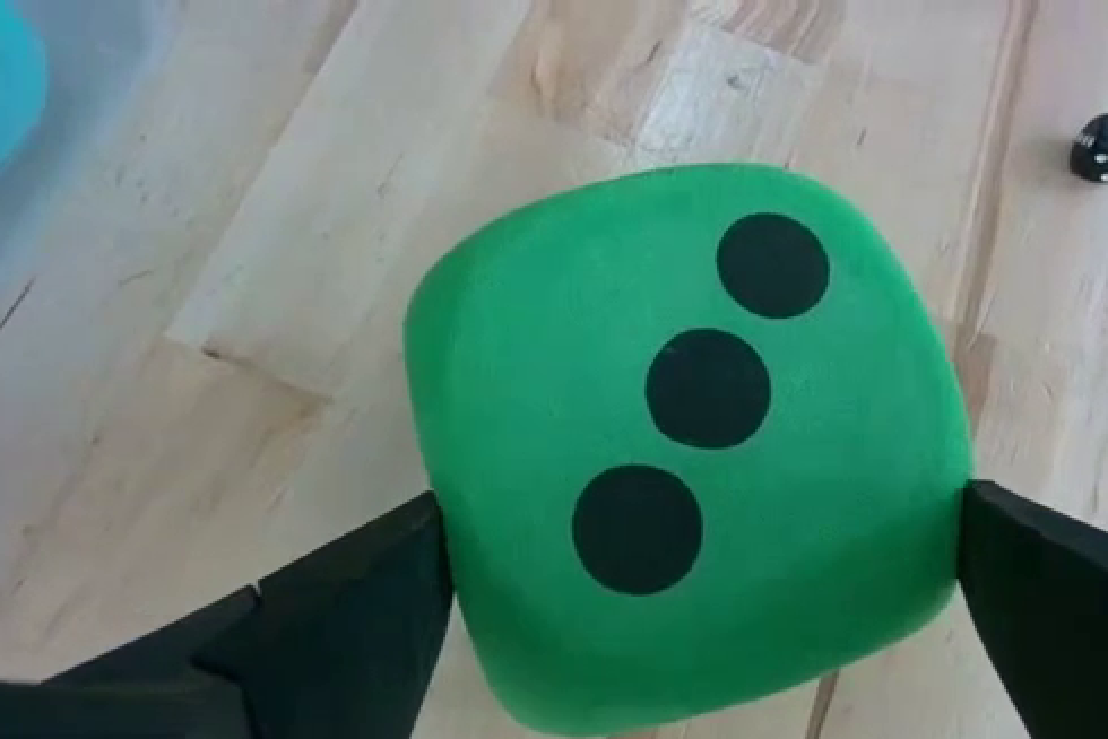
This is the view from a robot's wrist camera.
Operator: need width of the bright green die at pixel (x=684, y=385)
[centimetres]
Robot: about 7.4cm
